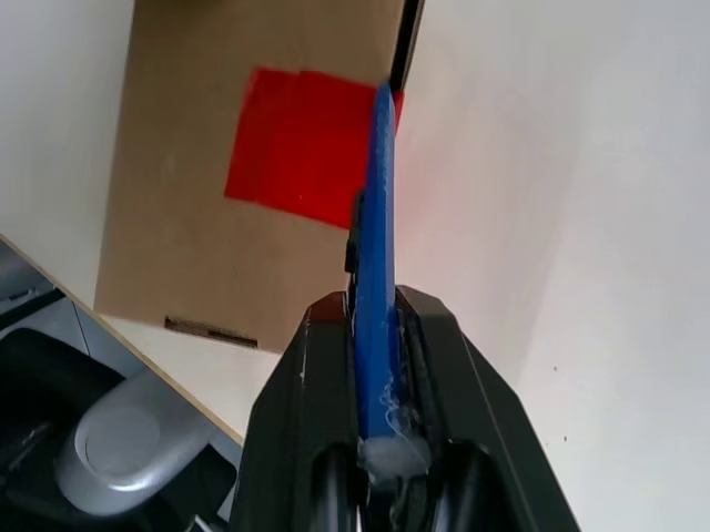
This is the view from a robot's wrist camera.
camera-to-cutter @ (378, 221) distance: 0.087 m
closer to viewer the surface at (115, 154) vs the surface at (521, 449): the surface at (521, 449)
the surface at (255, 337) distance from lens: 0.143 m
